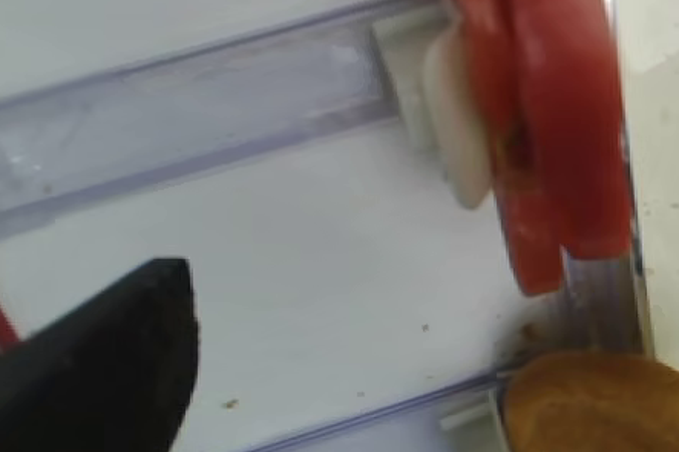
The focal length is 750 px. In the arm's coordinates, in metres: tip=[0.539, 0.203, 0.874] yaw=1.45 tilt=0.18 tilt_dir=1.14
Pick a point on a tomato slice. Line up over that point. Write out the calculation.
Tomato slice: at (567, 78)
Going straight down, the gripper lands at: (390, 94)
Gap right in the picture ≈ 0.024 m
Gap up in the picture ≈ 0.030 m
Picture right, in the arm's axes = (cos(yaw), sin(yaw)) = (cos(1.45), sin(1.45)) = (0.121, 0.993)
Picture up, in the arm's axes = (-sin(yaw), cos(yaw)) = (-0.993, 0.121)
Move = gap right × picture right + gap up × picture up = 0.024 × (0.121, 0.993) + 0.030 × (-0.993, 0.121) = (-0.027, 0.027) m
New position = tip + move = (0.539, 0.203) + (-0.027, 0.027) = (0.512, 0.230) m
Distance to move = √((-0.027)² + 0.027²) = 0.038 m
Lined up already (within 0.02 m)? 0.038 ≥ 0.02, so no
